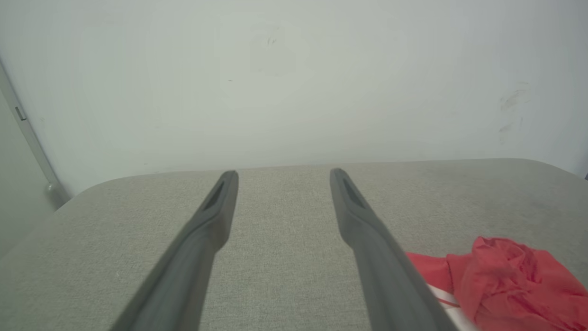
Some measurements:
Let me know the depth of the garment @ (513, 286). Use cm.
Looks like 16.7 centimeters.
Find the distance between the garment @ (513, 286) and the surface at (396, 316). Use cm.
It's about 19.1 centimeters.
Does the surface at (396, 316) appear deeper in the image than the surface at (246, 34)?
no
Tell me which of the surface at (357, 312) and the surface at (348, 49) is more distant from the lens.
Farther: the surface at (348, 49)
Let me know the depth of the surface at (326, 111). Use cm.
64.1 centimeters or so.
The surface at (274, 275) — depth in cm?
That's 26.3 centimeters.
